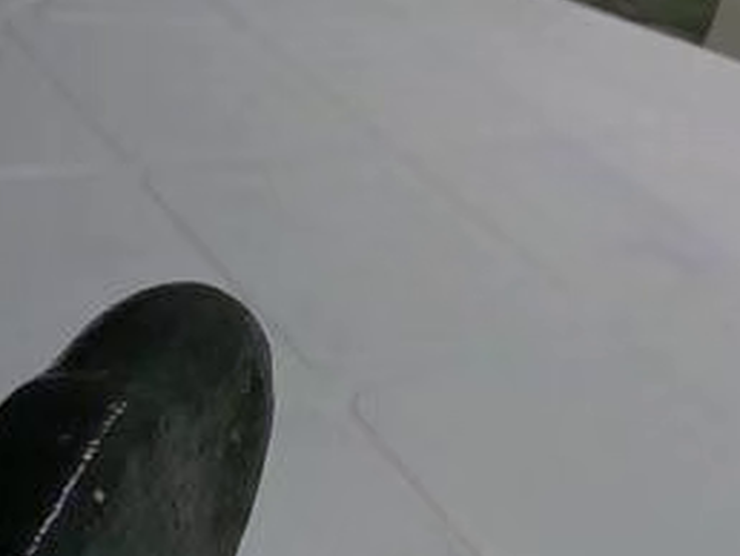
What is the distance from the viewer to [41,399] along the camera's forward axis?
7.9cm

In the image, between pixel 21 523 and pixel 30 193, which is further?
pixel 30 193

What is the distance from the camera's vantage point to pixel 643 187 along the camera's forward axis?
47.6 centimetres

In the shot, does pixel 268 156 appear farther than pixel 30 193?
Yes

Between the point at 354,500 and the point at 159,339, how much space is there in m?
0.16

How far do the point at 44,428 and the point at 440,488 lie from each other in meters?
0.19

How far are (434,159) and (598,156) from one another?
99mm

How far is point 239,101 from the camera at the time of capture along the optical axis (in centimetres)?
42.1

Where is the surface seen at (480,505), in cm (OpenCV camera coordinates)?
(2.5, 5.0, 25.5)

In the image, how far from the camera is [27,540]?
67 millimetres

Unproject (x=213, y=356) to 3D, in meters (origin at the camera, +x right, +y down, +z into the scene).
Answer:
(-0.011, 0.006, 0.091)

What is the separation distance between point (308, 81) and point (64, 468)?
40.1 cm

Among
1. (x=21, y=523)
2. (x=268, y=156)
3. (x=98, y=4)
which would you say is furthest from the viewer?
(x=98, y=4)

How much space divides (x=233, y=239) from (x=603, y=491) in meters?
0.12

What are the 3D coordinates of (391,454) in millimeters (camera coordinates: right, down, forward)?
(6, 39, 263)

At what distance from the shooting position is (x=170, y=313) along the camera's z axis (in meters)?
0.09

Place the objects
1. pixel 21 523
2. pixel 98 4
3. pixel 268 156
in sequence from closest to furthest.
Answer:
1. pixel 21 523
2. pixel 268 156
3. pixel 98 4

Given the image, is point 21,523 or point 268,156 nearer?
point 21,523

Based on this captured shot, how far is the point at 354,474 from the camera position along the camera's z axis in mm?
253

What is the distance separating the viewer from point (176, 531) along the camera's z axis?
0.08 m

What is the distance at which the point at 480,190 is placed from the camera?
1.368ft

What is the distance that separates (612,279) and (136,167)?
0.510 feet

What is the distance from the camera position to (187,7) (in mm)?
493
